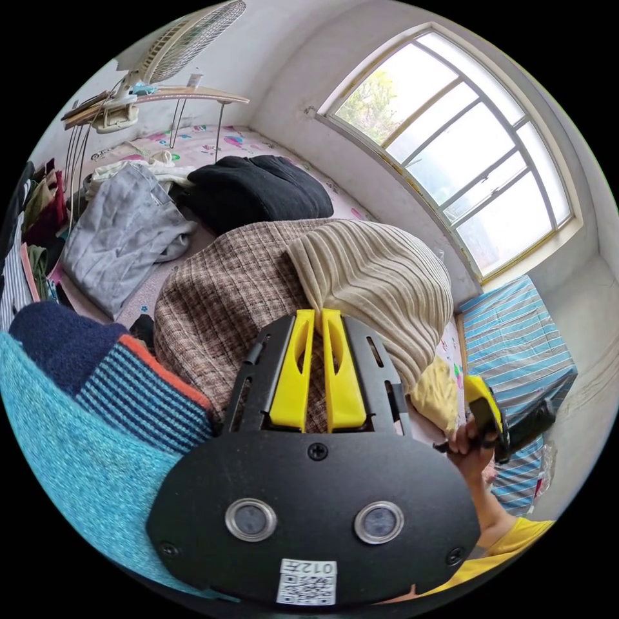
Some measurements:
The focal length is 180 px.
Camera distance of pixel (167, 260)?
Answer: 17.2 inches
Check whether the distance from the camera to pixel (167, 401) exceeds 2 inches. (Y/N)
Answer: Y
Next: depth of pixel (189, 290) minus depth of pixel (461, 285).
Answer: -65.5 inches
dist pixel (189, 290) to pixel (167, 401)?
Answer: 5.7 inches
